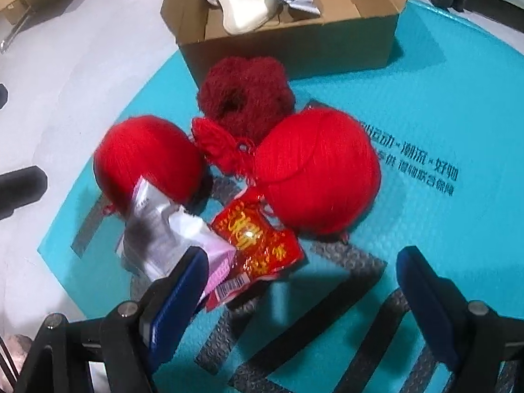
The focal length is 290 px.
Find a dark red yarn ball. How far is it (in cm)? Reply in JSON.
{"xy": [244, 96], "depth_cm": 25.8}
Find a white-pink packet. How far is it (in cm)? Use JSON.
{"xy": [165, 236], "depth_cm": 20.3}
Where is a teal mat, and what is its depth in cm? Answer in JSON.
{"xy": [468, 110], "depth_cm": 30.6}
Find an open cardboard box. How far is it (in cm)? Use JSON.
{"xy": [305, 45], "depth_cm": 27.7}
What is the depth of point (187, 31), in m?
0.284
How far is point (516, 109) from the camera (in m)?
0.305
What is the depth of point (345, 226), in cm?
20.8
